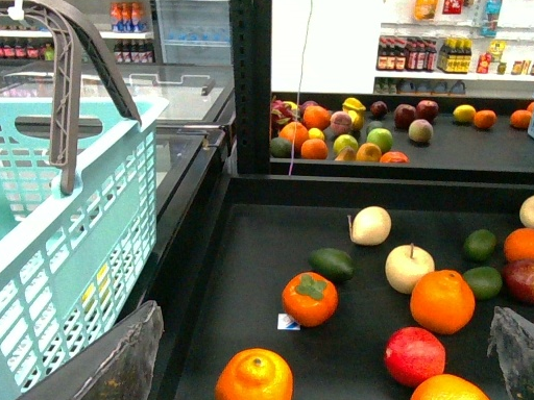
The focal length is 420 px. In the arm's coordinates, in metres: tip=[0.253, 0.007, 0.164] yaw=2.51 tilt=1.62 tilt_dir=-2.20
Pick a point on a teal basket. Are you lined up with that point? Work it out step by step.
Teal basket: at (29, 248)
Going straight down, the gripper lands: below the image
Error right in the image ≈ -0.157 m
Error up in the image ≈ 0.127 m
Image right, in the arm's axes = (cos(yaw), sin(yaw)) = (cos(2.51), sin(2.51)) = (-0.807, 0.590)
Image up, in the arm's axes = (-sin(yaw), cos(yaw)) = (-0.590, -0.807)
Move = error right × image right + error up × image up = -0.157 × (-0.807, 0.590) + 0.127 × (-0.590, -0.807) = (0.052, -0.195) m
New position = tip + move = (0.253, 0.007) + (0.052, -0.195) = (0.305, -0.188) m
Length of the move = √(0.052² + (-0.195)²) = 0.202 m
Lined up (within 0.02 m)? 0.202 ≥ 0.02, so no
